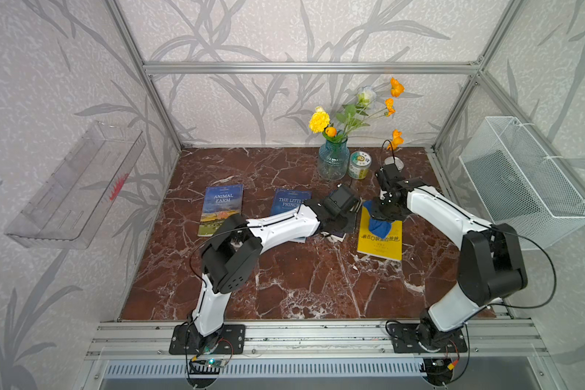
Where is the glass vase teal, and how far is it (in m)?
(332, 160), 1.030 m
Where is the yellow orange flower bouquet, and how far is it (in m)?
(351, 117), 0.945 m
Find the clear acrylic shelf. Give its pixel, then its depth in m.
(71, 209), 0.699 m
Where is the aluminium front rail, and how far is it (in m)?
(256, 339), 0.766 m
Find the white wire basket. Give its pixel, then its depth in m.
(547, 210), 0.595 m
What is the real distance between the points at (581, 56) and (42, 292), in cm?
138.0
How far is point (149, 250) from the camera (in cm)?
92.8
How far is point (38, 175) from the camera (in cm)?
59.9
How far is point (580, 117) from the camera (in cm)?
65.3
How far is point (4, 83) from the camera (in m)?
0.53
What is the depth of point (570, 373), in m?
0.68
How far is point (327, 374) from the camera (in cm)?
70.6
